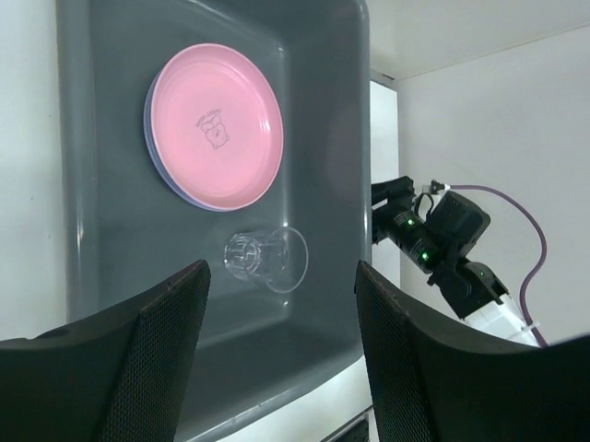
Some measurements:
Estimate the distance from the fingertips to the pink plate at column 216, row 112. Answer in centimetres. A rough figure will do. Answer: 35
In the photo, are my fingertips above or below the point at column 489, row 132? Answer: below
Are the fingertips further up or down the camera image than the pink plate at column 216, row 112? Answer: down
